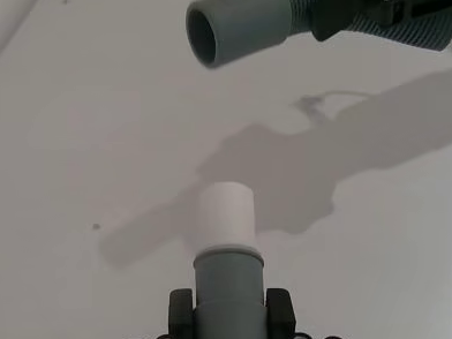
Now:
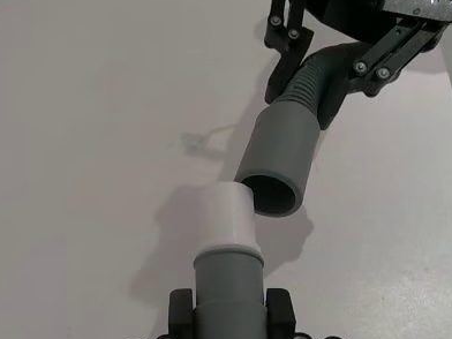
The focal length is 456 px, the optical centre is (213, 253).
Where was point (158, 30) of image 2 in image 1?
out of view
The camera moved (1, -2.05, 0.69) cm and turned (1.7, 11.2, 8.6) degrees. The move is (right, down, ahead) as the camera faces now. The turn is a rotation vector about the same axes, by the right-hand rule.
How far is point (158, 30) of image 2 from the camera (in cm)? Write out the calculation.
Same point in image 1: out of view, so can't triangulate
Depth by eye ≈ 37.3 cm
